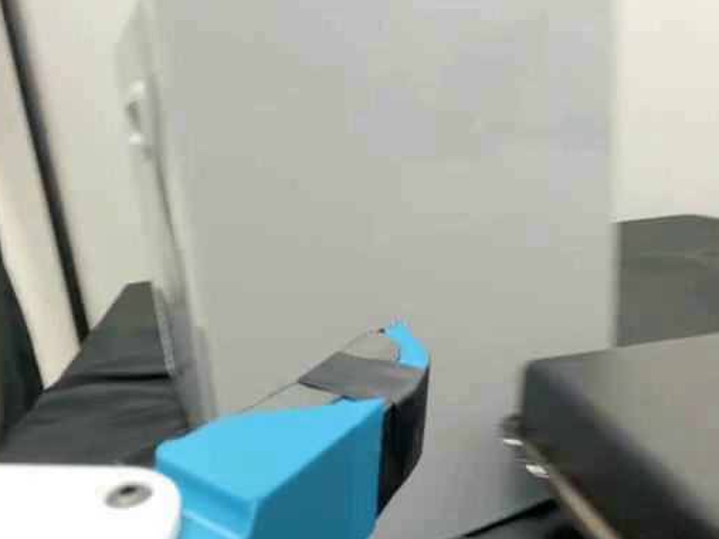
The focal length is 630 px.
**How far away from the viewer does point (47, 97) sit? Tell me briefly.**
The z-distance from the camera to point (47, 97) is 103.0 cm.

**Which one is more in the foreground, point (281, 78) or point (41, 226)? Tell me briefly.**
In the comparison between point (281, 78) and point (41, 226), the closer to the camera is point (281, 78).

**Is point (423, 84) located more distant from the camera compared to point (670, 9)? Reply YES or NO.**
NO

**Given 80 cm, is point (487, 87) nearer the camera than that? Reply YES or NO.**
YES

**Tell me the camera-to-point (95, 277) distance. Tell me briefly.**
Point (95, 277) appears at a camera distance of 110.5 cm.

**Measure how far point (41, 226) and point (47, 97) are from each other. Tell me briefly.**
Measured in 3D, the distance from point (41, 226) to point (47, 97) is 21.4 cm.

